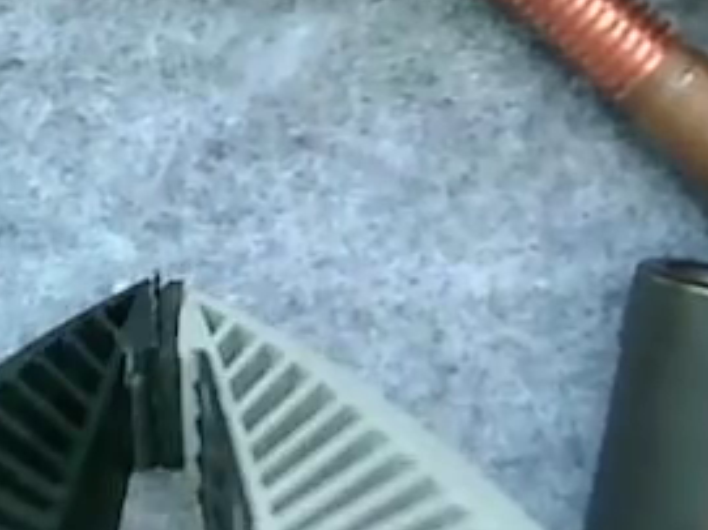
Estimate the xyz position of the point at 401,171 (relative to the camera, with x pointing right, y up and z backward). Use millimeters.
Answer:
(5, 11, -134)

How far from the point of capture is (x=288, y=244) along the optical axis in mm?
135

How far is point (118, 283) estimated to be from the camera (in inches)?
5.34

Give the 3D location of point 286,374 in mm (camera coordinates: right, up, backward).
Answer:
(-7, -11, -116)

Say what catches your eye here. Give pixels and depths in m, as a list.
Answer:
- bolt [704,131]: 0.124 m

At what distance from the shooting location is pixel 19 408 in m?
0.11

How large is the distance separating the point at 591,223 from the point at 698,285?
0.01 metres

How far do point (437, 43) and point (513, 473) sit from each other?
0.05 meters

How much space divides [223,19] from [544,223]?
4.3 cm

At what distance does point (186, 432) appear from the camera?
123 millimetres

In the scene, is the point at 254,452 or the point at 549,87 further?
the point at 549,87

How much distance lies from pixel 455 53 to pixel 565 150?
0.02 m

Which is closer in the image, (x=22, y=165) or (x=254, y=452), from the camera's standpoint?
(x=254, y=452)

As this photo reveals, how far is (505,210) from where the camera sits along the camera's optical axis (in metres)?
0.14

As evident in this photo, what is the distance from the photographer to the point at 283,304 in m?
0.14

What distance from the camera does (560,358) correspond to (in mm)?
138

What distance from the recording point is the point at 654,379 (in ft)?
0.42
